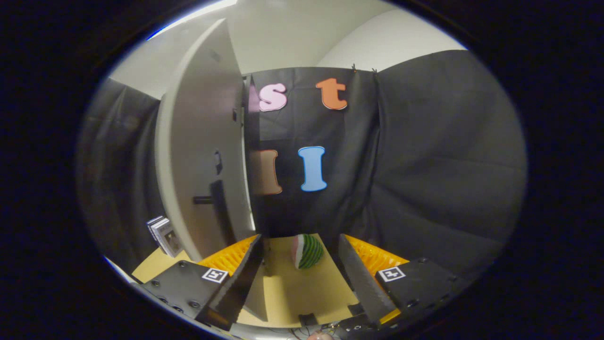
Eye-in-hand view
- Tell me which of the spot at x=414, y=163 and the spot at x=268, y=142 is more distant from the lens. Answer in a sentence.
- My answer is the spot at x=268, y=142.
- Tell me which of the spot at x=290, y=262 and the spot at x=360, y=152 is more distant from the lens. Answer in a sentence.
- My answer is the spot at x=360, y=152.
- Estimate depth: the spot at x=332, y=153. Measure in millimetres. Answer in a sentence.
- It's roughly 966 mm from the lens.
- Tell me how far into the scene the spot at x=332, y=100 sits, measured from the camera. Measure in millimetres. Answer in a sentence.
- The camera is 883 mm from the spot at x=332, y=100.
- Is the spot at x=361, y=123 in excess of 520 mm from the lens?
- yes
